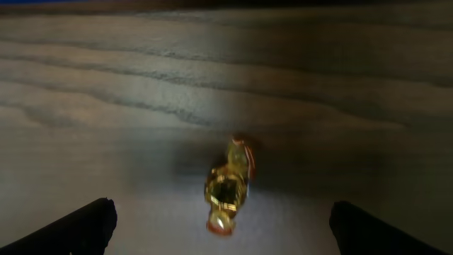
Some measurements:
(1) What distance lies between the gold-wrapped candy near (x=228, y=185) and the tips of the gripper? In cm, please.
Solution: 2.3 cm
